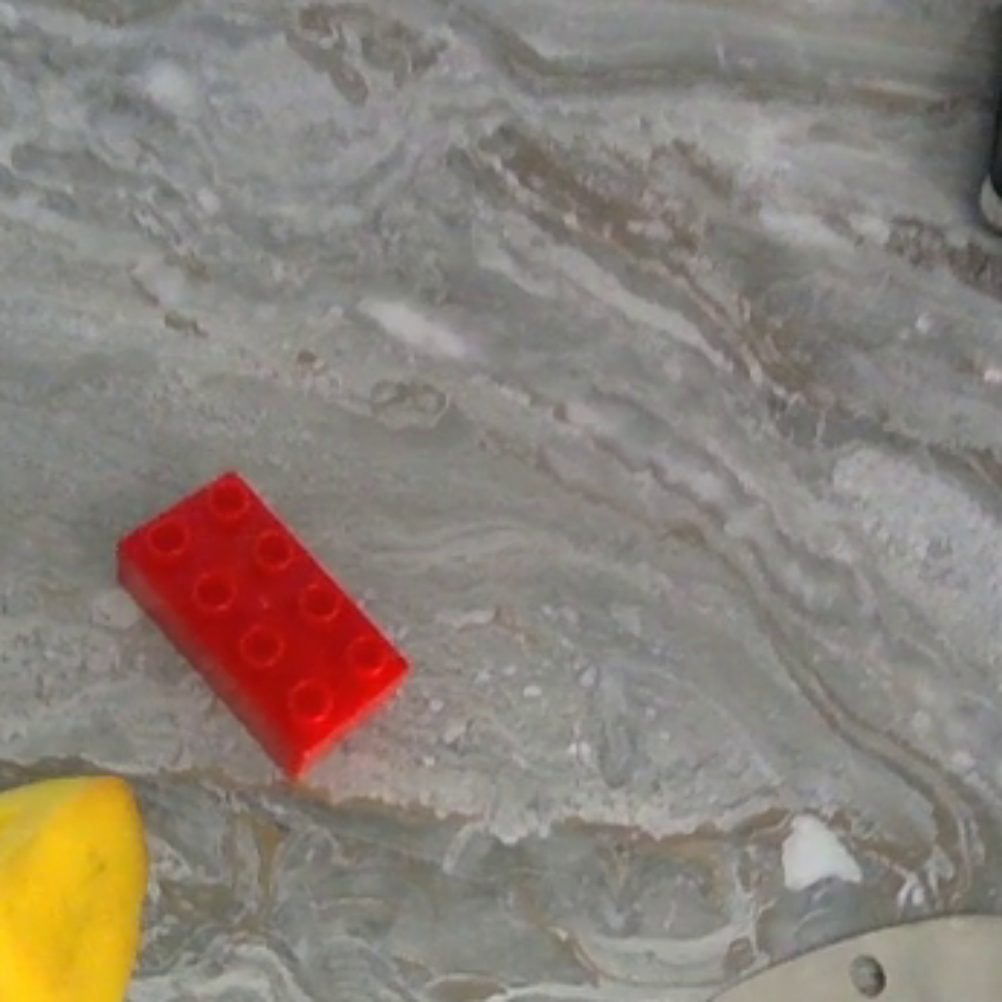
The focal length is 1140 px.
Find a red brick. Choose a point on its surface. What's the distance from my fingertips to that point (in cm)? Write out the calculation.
Where the fingertips would meet: pixel (617, 837), depth ≈ 9.3 cm
Red brick: pixel (262, 618), depth ≈ 24.9 cm
Ahead = object depth - fingertip depth = 24.9 - 9.3 = 15.6 cm
Right of the fingertips ≈ -7.6 cm
Down from the fingertips ≈ 1.1 cm
Total distance = sqrt(ahead^2 + right^2 + down^2) = sqrt(15.6^2 + (-7.6)^2 + 1.1^2) = 17.4 cm
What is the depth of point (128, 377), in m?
0.29
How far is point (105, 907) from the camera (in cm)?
8.9
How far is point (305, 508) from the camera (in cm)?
28.9
